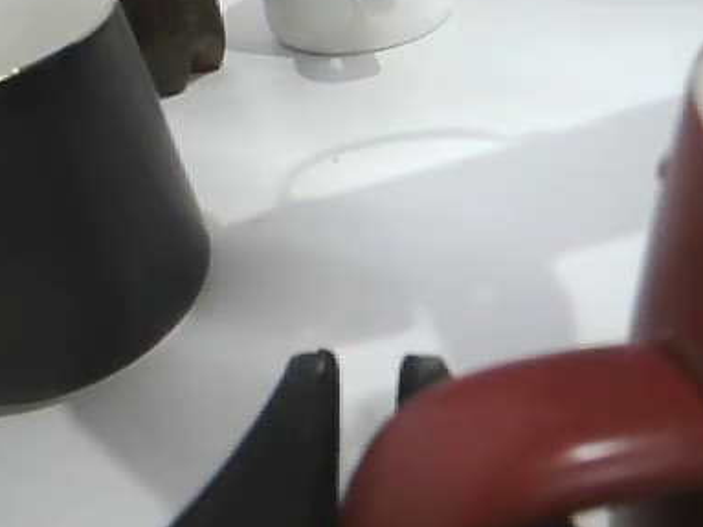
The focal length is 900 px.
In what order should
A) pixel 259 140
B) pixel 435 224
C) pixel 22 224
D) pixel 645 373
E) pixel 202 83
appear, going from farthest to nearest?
pixel 202 83, pixel 259 140, pixel 435 224, pixel 22 224, pixel 645 373

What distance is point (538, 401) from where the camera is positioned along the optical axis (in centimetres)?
7.6

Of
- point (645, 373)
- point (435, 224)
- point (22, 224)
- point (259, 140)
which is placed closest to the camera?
point (645, 373)

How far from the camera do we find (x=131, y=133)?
0.23 meters

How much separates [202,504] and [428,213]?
201mm

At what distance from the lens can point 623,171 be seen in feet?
0.92

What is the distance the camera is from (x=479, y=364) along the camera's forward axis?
0.22 meters

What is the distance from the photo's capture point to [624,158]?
0.28 metres

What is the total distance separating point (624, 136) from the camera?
11.60 inches

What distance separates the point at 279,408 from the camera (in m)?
0.10

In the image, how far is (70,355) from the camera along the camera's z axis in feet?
0.76

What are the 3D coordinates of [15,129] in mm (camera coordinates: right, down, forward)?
(-75, -30, 201)

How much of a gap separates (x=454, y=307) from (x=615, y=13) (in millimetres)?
194

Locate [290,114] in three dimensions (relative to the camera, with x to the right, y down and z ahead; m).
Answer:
(-0.023, -0.058, 0.345)

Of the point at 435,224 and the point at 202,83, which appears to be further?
the point at 202,83

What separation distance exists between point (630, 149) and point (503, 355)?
10.2 centimetres

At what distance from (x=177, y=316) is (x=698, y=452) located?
7.53 inches

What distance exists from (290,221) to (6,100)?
10.8cm

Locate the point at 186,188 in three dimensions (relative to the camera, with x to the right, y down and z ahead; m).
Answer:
(-0.047, -0.022, 0.257)

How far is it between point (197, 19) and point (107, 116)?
0.546ft

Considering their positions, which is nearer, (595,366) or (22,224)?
(595,366)

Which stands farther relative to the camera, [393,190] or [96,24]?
[393,190]

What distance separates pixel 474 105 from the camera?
328mm
